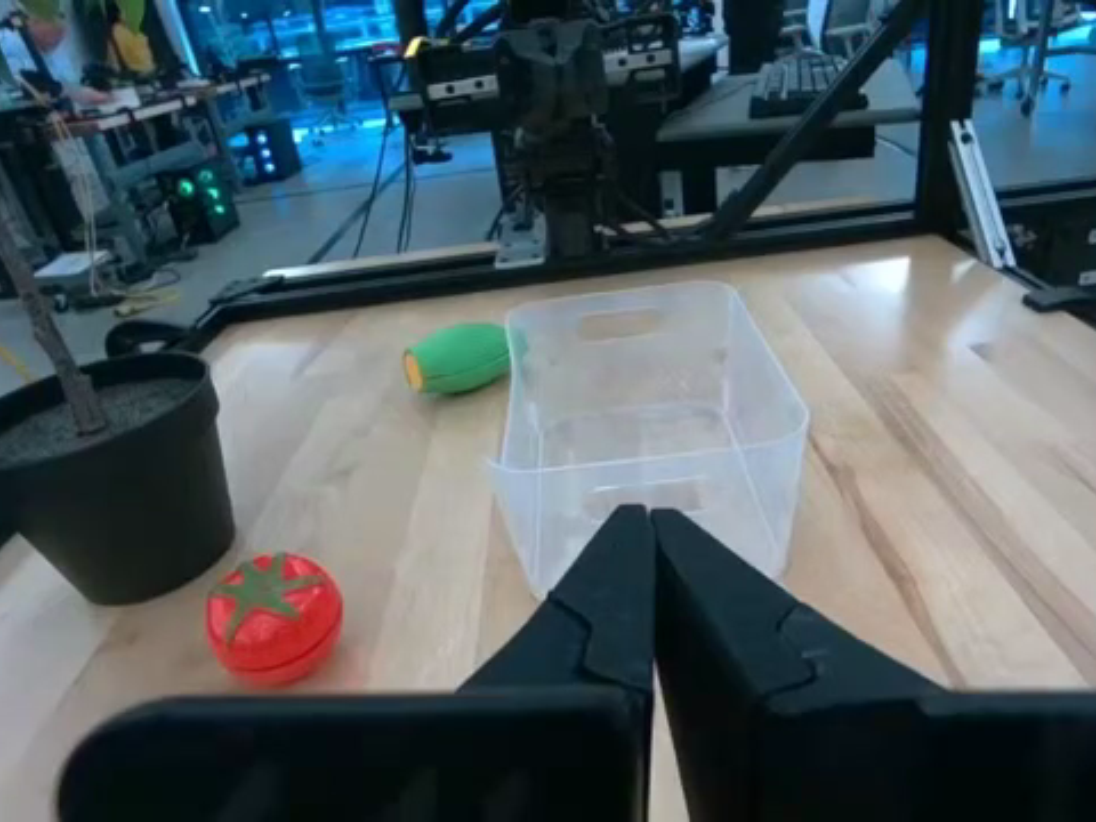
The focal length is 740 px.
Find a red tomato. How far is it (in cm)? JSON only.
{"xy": [275, 603], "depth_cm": 30.5}
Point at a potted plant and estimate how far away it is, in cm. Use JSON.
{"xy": [87, 453], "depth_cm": 32.4}
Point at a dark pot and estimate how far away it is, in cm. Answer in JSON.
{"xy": [117, 505], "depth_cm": 34.4}
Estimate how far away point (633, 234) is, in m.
0.771
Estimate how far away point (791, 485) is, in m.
0.305
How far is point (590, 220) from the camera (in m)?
0.728
